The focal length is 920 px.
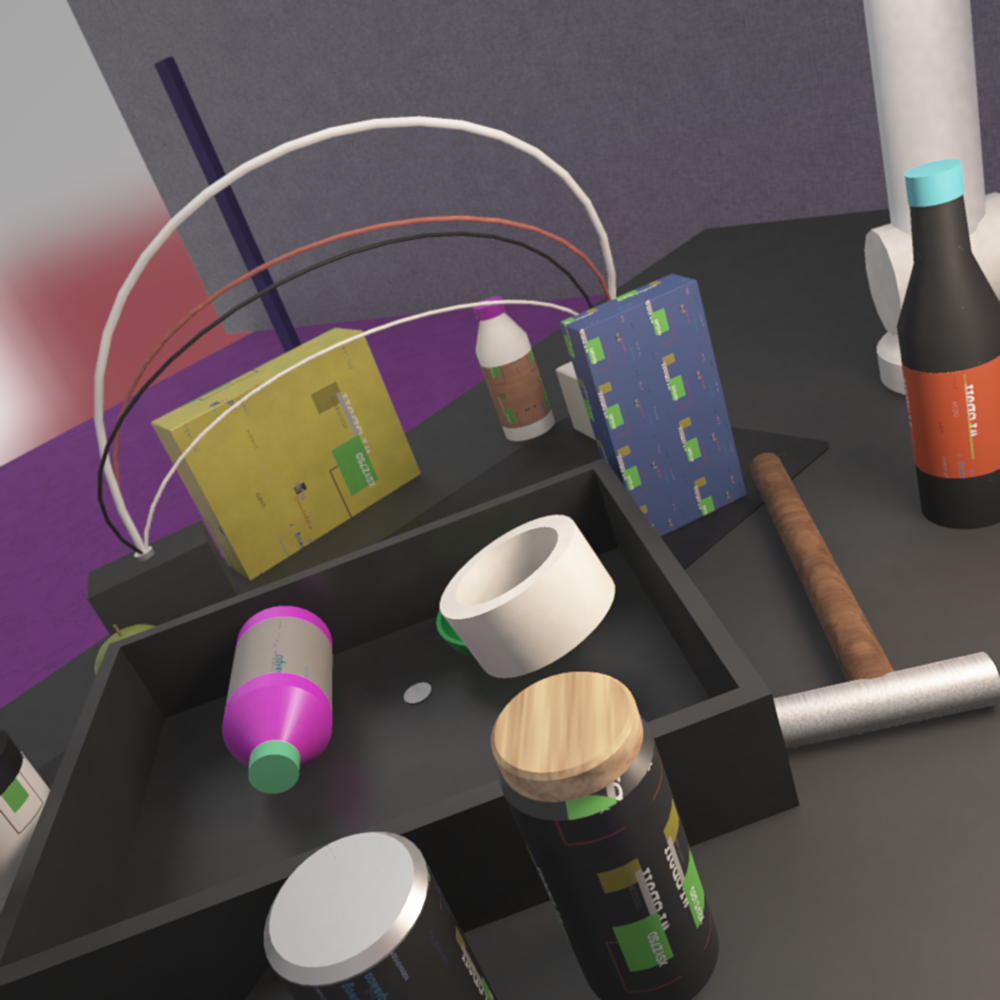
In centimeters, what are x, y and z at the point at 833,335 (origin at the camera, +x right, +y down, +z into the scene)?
(34.3, -16.9, 95.0)

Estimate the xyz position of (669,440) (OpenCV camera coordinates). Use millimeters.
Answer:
(127, -45, 693)

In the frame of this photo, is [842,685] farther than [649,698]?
No

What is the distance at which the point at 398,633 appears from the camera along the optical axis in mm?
717

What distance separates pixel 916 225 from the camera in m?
0.542

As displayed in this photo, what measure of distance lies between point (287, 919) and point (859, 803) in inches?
11.00

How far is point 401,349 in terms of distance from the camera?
4.060m

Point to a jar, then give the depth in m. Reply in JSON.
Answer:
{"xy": [606, 837], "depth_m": 0.343}

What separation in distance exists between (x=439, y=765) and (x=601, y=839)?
0.243 meters

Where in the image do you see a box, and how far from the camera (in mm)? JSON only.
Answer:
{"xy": [657, 400], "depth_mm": 677}

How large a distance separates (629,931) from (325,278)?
470.0 cm

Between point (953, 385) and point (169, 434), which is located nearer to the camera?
point (953, 385)

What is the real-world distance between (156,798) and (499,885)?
298 mm

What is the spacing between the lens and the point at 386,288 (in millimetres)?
4547

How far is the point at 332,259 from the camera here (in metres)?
0.720

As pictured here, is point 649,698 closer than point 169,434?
Yes

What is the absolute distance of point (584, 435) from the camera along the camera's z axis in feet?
3.053

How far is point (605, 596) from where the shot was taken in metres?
0.559

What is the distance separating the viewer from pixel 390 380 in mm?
3718
